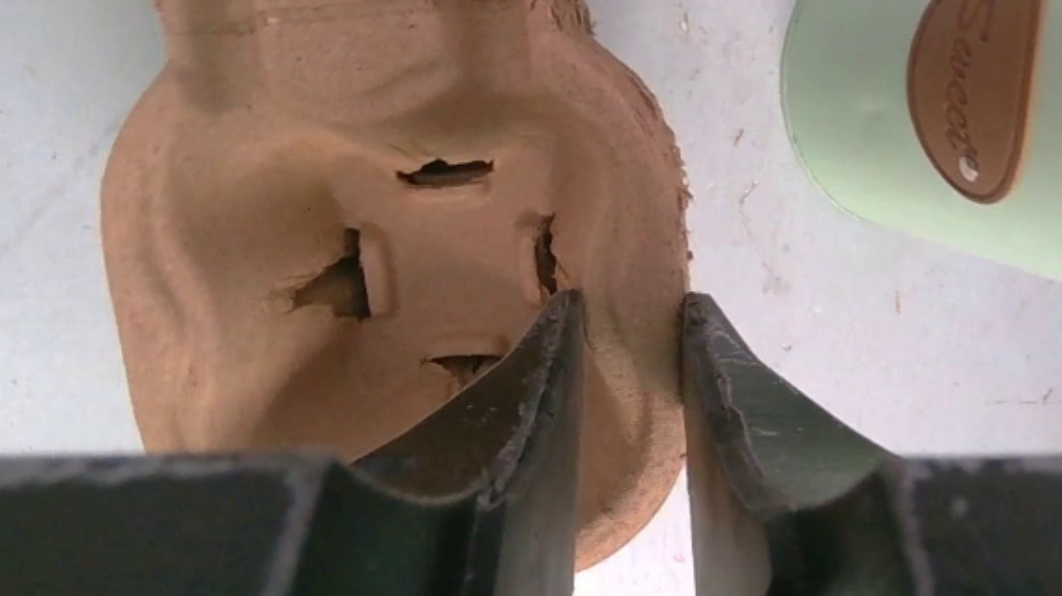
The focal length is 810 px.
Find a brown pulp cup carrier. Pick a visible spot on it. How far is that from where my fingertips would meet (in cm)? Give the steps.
Where the fingertips would meet: pixel (635, 312), depth: about 14.9 cm
Brown pulp cup carrier: pixel (393, 165), depth: about 15.2 cm
Ahead = object depth - fingertip depth = 15.2 - 14.9 = 0.3 cm
Right of the fingertips: about -4.6 cm
Down from the fingertips: about -2.7 cm
Distance = sqrt(ahead^2 + right^2 + down^2) = sqrt(0.3^2 + (-4.6)^2 + (-2.7)^2) = 5.3 cm
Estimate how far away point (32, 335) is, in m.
0.202
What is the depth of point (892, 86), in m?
0.202
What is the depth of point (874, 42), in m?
0.212
